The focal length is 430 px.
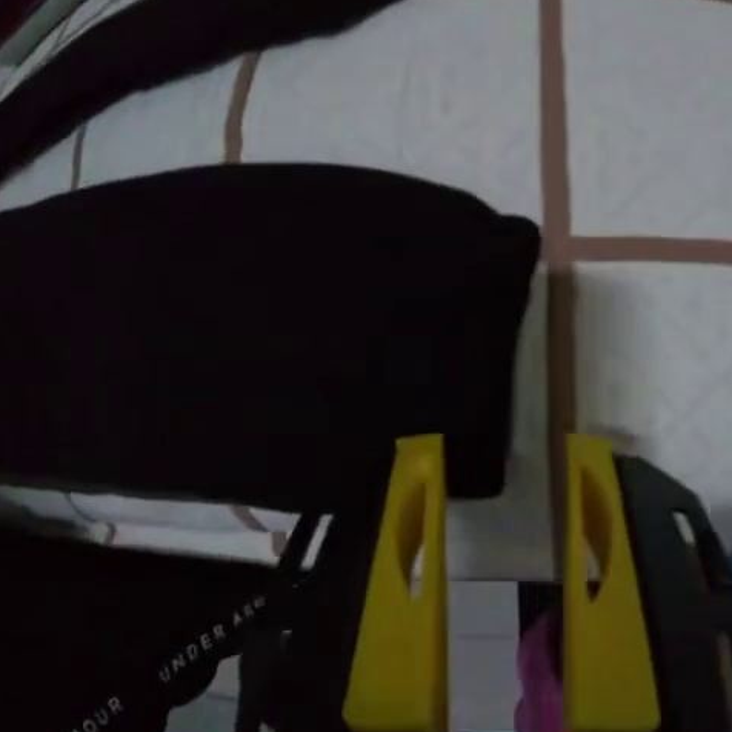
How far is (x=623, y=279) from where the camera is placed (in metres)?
0.177

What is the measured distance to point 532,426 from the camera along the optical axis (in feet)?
0.622

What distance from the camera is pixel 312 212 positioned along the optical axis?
225mm

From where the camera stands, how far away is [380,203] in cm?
21.6

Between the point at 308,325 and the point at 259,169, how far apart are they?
0.102m

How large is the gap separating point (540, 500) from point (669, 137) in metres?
0.204

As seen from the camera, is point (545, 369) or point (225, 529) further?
point (225, 529)

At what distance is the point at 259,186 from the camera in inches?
9.34

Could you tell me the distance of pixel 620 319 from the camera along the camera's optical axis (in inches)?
6.92

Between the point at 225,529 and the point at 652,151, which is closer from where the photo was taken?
the point at 652,151

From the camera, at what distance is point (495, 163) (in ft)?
0.678

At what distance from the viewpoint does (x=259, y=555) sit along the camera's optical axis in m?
0.299

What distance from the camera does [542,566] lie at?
210 mm

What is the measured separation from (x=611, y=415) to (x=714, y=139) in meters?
0.163

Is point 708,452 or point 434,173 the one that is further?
point 434,173

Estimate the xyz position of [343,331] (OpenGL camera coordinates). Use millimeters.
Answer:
(-11, 16, -208)

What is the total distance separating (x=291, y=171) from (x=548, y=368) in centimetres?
17.2

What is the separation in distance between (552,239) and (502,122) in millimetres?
73

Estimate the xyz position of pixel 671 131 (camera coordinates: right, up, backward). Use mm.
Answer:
(139, 135, -175)

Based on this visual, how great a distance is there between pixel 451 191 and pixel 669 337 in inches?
4.99

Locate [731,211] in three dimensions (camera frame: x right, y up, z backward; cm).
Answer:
(16.6, 9.3, -16.0)
